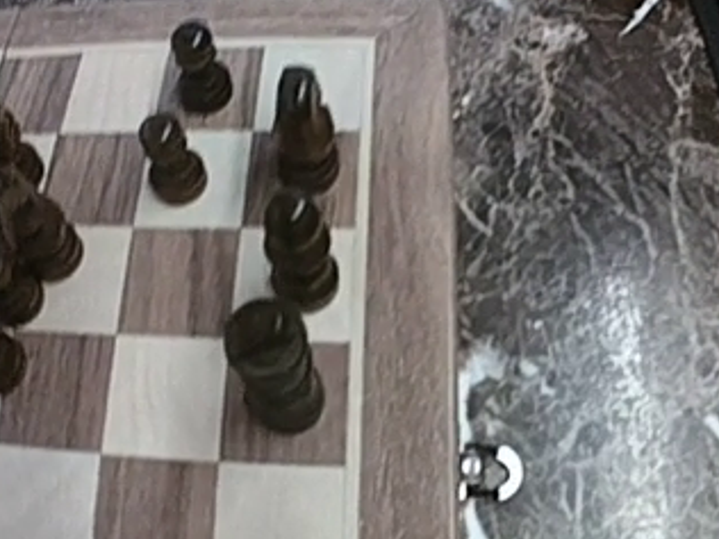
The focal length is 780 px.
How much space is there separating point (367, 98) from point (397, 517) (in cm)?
11.5

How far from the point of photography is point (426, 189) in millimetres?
205

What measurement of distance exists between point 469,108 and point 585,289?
0.071 meters

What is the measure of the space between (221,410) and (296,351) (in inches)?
1.98

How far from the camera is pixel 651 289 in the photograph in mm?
216

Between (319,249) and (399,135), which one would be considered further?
(399,135)

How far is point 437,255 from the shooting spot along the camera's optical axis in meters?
0.197

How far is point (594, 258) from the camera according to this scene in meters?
0.222

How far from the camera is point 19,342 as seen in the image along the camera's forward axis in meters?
0.191

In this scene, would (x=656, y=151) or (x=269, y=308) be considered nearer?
(x=269, y=308)

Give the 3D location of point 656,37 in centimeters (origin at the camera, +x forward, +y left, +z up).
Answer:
(25.6, -10.5, 8.3)

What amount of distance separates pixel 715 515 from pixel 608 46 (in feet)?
0.520

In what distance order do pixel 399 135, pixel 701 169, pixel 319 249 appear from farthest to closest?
pixel 701 169
pixel 399 135
pixel 319 249

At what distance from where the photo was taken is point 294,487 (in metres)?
0.174

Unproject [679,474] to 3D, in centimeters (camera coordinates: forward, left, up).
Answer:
(19.4, -8.6, -5.6)

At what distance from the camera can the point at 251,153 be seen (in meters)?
0.212

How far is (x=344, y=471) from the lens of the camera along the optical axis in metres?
0.175

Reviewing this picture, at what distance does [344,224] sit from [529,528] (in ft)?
0.303

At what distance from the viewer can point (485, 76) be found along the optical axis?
250 millimetres

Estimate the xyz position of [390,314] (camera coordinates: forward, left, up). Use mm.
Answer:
(191, -8, -11)

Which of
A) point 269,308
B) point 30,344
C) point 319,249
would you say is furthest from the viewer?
point 30,344

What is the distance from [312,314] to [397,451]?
0.040 meters

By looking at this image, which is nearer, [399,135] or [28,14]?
[399,135]
